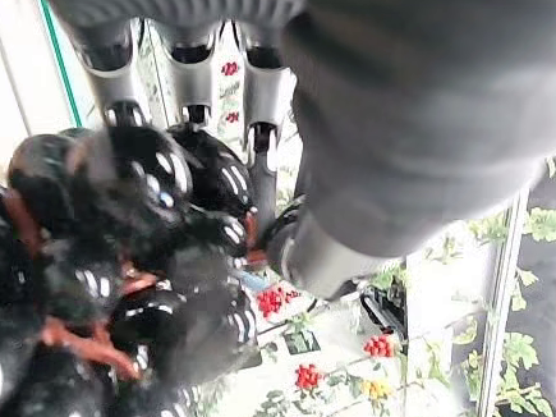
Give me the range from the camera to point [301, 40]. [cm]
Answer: It's about 7.2 cm away.
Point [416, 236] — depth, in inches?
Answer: The camera is 3.4 in from point [416, 236].
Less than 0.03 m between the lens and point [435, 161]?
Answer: No.
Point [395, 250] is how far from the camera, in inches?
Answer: Roughly 3.6 in.
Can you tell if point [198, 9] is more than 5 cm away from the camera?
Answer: Yes.
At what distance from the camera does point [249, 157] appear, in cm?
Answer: It's roughly 15.9 cm from the lens.
